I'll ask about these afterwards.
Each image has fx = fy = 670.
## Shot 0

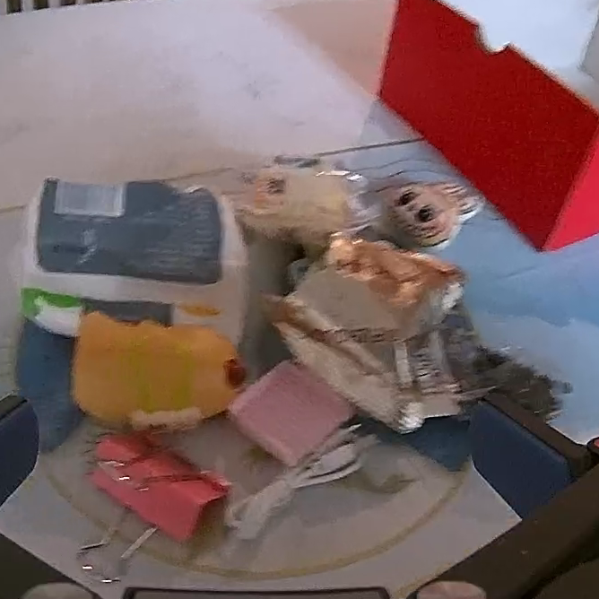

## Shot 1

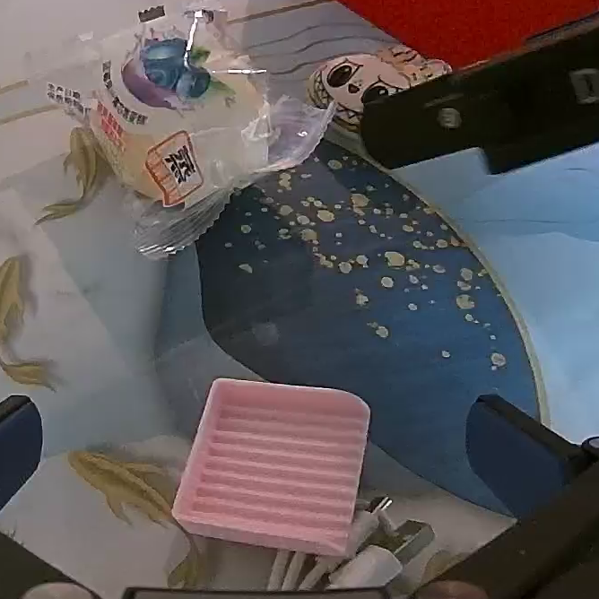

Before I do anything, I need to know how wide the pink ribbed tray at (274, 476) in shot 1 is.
4.4 centimetres
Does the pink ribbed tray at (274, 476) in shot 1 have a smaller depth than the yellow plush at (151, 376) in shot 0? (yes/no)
yes
